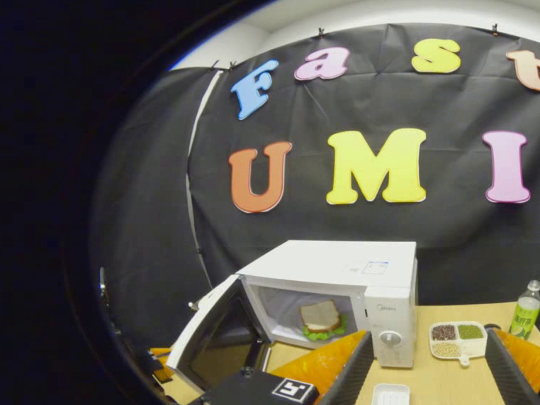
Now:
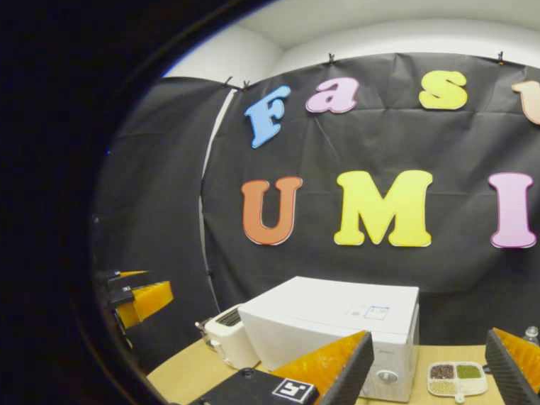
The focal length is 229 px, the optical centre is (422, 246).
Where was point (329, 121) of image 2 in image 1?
[319, 87]
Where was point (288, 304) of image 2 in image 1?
[282, 267]
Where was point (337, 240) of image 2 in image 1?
[330, 199]
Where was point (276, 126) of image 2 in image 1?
[264, 97]
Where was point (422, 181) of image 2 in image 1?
[416, 138]
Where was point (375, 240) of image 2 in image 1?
[369, 197]
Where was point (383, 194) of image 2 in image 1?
[375, 152]
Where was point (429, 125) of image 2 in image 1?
[421, 86]
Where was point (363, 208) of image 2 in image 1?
[356, 167]
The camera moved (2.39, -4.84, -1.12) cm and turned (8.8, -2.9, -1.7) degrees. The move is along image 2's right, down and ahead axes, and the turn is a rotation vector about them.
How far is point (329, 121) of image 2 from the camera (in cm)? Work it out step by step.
Same point in image 1: (319, 87)
Lens distortion: too large to triangulate
Estimated depth ≈ 71.5 cm
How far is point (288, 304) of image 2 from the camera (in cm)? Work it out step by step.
Same point in image 1: (282, 267)
Lens distortion: too large to triangulate
Estimated depth ≈ 47.9 cm
